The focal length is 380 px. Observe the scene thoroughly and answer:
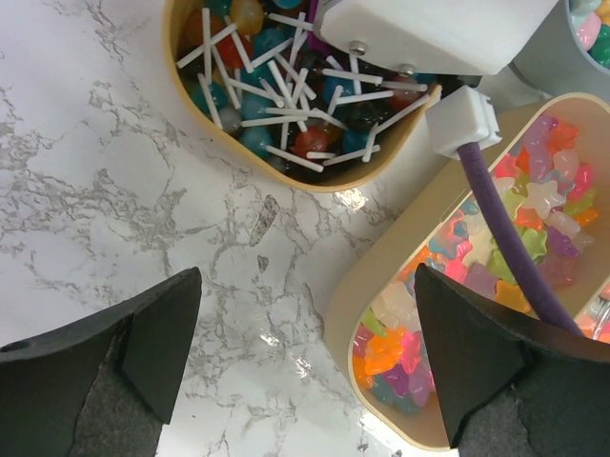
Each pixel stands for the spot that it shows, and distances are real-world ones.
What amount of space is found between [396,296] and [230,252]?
3.35 inches

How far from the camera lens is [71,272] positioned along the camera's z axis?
0.166m

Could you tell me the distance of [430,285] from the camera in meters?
0.131

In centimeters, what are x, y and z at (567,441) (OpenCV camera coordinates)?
(4.5, 3.7, 6.5)

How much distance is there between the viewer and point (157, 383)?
0.352ft

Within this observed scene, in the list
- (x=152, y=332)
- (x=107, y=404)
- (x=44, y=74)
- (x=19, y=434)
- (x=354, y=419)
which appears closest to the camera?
(x=19, y=434)

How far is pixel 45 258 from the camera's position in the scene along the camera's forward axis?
162mm

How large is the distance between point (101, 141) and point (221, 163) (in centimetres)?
5.2

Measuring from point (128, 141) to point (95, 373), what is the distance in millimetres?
119

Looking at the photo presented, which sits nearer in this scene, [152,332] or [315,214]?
[152,332]

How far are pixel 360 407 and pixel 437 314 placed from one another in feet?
0.392

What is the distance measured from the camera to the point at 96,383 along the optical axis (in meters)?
0.077

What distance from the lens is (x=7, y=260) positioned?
15.8 centimetres

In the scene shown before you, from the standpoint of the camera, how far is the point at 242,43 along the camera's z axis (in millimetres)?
147

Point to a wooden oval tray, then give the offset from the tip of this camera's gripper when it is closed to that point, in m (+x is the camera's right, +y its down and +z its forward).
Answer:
[323,187], offset (0.007, -0.037, 0.009)

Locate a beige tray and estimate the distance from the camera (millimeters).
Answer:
(352, 305), 169 millimeters

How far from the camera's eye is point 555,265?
0.215 m

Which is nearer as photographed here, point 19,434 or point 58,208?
point 19,434

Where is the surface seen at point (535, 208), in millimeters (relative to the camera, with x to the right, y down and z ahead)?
(128, -12, 210)

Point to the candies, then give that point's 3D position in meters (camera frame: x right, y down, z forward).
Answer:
(562, 195), at (0.143, -0.019, 0.210)
